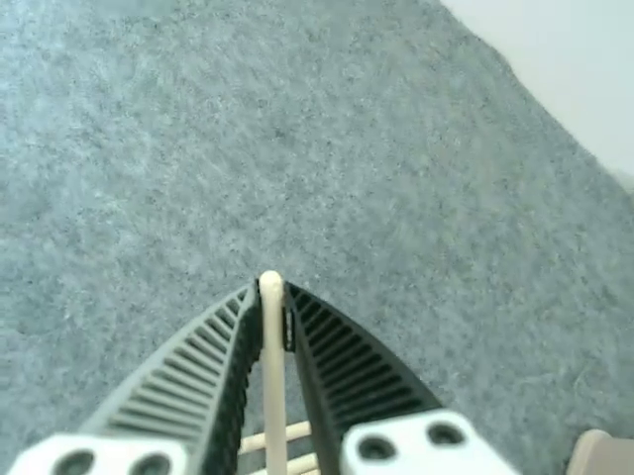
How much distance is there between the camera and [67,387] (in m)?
0.164

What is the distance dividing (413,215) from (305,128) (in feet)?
0.246

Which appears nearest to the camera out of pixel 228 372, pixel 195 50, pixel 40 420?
pixel 228 372

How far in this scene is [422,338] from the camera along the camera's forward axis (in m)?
0.223

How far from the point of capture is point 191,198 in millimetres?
202

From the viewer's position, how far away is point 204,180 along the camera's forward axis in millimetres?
208

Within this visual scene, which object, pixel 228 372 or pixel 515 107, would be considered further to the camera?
pixel 515 107

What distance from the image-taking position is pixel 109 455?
7.0cm

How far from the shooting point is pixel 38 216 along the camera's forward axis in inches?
7.08

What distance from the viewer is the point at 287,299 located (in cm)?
12.3

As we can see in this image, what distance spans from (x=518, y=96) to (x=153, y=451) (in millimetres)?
311

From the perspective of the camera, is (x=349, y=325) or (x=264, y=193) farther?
(x=264, y=193)

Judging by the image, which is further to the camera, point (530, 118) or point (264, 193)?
point (530, 118)

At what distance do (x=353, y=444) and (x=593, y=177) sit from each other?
297 mm

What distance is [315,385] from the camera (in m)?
0.092

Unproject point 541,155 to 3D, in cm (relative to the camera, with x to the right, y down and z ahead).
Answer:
(14.6, -5.5, 29.1)

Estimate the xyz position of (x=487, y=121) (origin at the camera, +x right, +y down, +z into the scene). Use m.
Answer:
(0.109, -0.076, 0.285)

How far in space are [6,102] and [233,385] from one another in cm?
17.3

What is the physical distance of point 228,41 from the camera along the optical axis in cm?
23.9

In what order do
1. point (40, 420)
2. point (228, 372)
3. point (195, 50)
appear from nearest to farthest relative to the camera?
point (228, 372)
point (40, 420)
point (195, 50)

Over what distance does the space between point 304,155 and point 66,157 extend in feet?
0.353

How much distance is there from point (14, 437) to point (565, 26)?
1.366 feet

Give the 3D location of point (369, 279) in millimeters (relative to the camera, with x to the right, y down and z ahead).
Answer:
(27, 19, 220)
